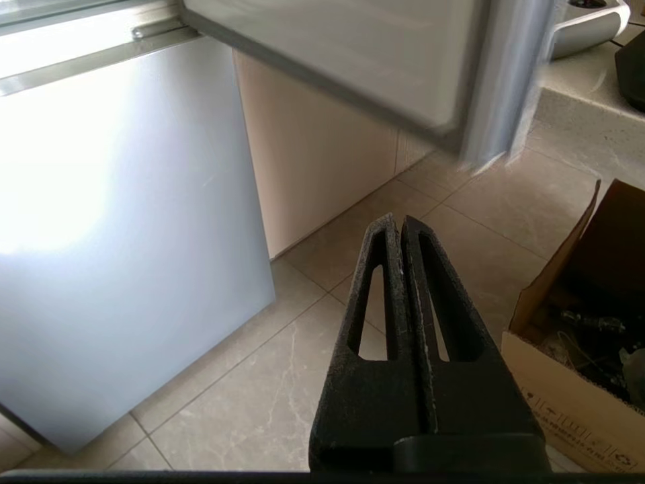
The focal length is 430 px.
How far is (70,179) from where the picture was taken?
0.714 m

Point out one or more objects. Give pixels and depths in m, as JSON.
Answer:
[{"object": "white counter", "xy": [609, 128], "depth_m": 0.455}]

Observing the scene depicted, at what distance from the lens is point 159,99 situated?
752 millimetres

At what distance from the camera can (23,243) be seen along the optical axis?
70.2 cm

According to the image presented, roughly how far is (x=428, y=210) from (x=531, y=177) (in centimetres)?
47.1

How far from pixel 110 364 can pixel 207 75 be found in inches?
24.29

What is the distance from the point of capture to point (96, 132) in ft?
2.321

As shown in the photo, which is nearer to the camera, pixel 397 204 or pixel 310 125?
pixel 310 125

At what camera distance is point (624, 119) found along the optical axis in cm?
44.1

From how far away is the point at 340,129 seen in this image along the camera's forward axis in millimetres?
1233

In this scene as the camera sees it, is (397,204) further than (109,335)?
Yes

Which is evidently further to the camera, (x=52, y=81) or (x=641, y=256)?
(x=641, y=256)

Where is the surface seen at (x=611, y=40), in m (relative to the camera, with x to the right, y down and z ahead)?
(0.387, -0.270, 0.545)

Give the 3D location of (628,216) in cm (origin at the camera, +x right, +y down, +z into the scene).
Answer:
(77.7, -6.4, 103.1)

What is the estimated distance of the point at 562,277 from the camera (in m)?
1.225

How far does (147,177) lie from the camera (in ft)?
2.641

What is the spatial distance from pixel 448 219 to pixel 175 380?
1.000m

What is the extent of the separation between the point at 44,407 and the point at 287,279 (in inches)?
25.90
